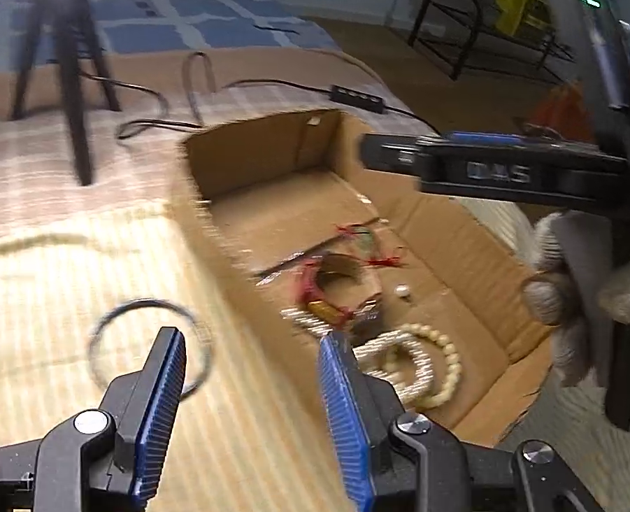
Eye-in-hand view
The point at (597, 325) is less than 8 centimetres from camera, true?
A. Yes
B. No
B
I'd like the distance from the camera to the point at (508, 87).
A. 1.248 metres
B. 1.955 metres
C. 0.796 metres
B
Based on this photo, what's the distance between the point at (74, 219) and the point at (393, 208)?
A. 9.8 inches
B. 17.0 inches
A
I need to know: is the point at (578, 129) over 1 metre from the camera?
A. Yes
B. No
A
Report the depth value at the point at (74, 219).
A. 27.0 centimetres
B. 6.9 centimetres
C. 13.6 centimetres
A
